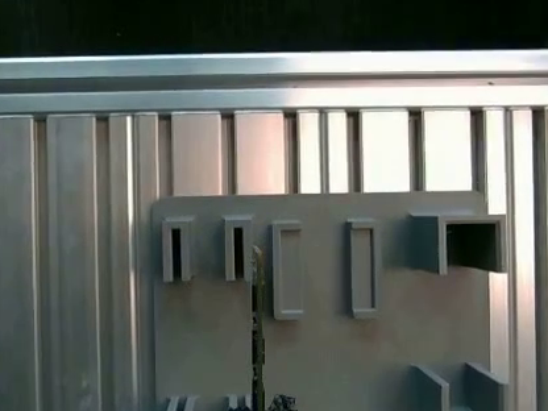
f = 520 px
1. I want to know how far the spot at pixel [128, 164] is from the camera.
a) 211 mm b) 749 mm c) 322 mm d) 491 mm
c)
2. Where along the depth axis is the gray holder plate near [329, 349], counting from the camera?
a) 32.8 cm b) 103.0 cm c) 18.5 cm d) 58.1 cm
a)
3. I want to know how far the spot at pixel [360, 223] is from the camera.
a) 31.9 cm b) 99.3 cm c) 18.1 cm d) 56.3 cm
a)
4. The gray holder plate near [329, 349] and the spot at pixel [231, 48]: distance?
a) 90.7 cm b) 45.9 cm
a)
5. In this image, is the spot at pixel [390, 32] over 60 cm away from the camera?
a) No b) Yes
b)
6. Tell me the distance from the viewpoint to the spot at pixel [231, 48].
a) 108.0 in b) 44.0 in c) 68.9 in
b)
